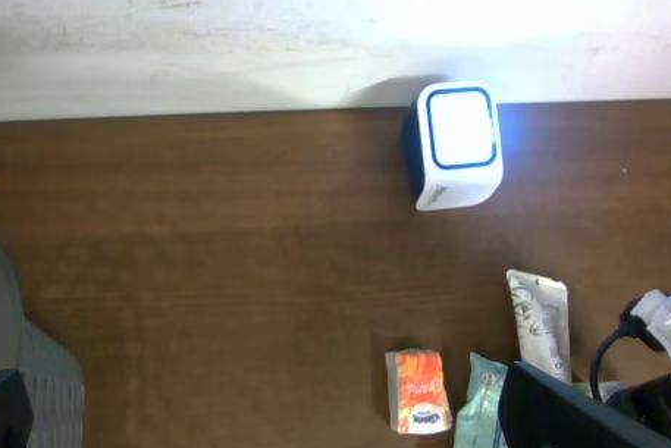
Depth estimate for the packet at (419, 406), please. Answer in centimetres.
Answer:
approximately 45.9 cm
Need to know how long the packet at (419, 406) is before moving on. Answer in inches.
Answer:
approximately 3.1 in
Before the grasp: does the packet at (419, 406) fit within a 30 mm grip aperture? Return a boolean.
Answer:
false
